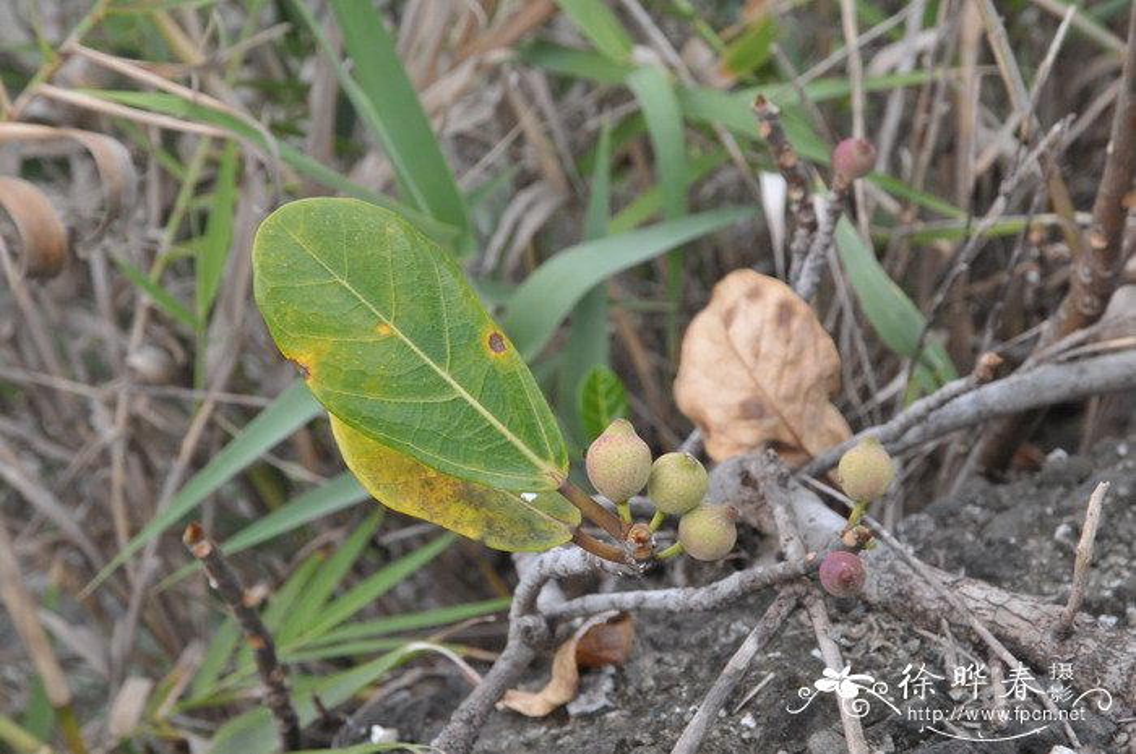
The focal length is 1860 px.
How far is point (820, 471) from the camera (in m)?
0.341
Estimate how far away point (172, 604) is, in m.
0.485
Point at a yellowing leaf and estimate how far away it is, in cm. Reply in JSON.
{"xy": [403, 344], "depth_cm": 27.9}
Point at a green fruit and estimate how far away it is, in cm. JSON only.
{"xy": [619, 462], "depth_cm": 27.1}
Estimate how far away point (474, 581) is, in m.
0.461
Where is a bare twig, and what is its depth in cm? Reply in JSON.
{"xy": [250, 631], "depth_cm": 34.1}
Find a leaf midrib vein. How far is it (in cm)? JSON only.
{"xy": [424, 357], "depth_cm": 28.0}
